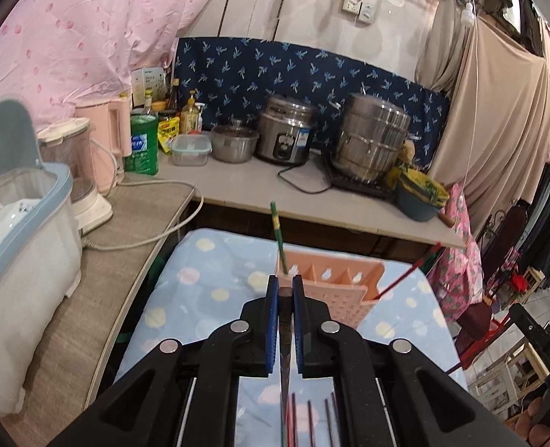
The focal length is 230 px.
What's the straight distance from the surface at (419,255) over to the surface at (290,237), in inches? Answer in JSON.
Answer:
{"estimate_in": 24}
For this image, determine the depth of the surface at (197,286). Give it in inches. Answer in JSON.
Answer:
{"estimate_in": 17}
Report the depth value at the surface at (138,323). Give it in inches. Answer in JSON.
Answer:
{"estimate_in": 13}
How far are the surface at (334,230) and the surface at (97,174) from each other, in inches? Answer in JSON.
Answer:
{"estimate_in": 30}
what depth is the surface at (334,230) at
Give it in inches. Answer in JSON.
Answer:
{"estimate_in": 31}
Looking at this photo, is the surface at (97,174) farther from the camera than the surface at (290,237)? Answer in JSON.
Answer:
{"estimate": false}
